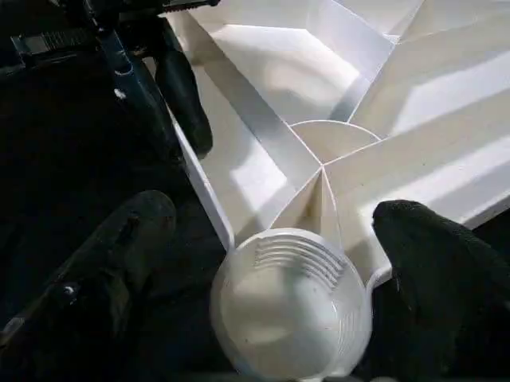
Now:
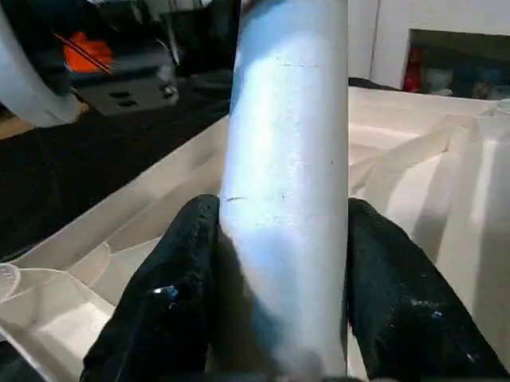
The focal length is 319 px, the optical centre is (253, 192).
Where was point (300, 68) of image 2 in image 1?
out of view
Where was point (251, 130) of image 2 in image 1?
out of view
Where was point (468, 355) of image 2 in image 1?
on the gripper
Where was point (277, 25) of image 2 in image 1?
out of view
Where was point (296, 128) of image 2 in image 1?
out of view
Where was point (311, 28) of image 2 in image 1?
out of view
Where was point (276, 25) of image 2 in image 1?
out of view
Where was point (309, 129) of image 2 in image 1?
out of view
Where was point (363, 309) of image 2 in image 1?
on the gripper
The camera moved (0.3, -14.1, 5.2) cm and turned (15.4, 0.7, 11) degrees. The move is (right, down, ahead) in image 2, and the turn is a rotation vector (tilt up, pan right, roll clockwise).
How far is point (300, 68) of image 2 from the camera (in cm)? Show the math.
Same point in image 1: out of view, so can't triangulate
Depth by eye ~ 9.5 cm
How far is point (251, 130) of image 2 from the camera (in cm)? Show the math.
Same point in image 1: out of view, so can't triangulate
Depth by eye ~ 9.4 cm
